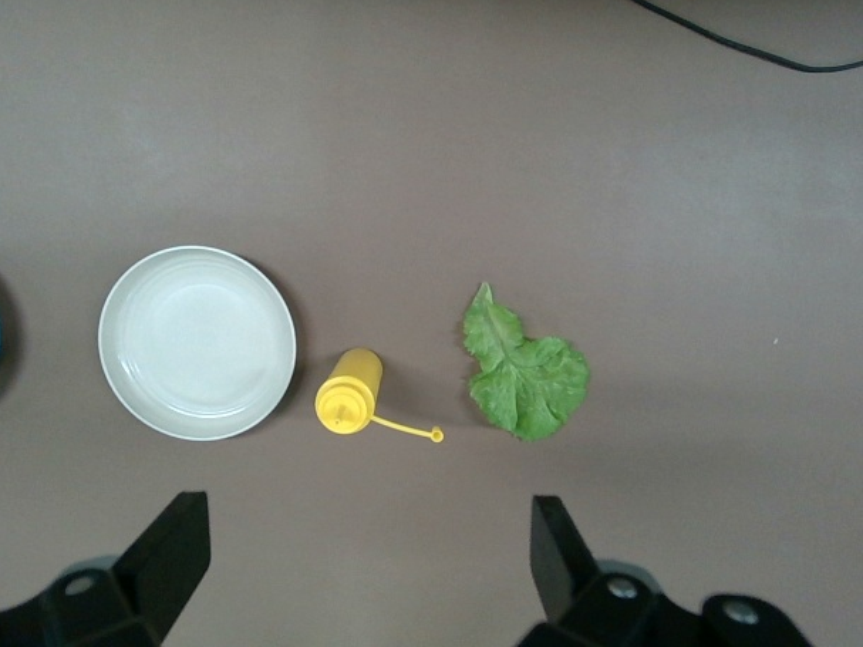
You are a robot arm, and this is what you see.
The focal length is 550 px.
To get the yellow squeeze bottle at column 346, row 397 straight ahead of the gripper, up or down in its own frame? down
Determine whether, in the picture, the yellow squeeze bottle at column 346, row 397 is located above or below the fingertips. above
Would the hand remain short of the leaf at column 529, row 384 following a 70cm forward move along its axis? no
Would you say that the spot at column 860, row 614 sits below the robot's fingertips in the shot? yes
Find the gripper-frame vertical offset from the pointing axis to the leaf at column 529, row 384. down: 6.4cm
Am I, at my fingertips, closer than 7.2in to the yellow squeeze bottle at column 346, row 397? no
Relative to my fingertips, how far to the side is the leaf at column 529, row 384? right: 13.4cm
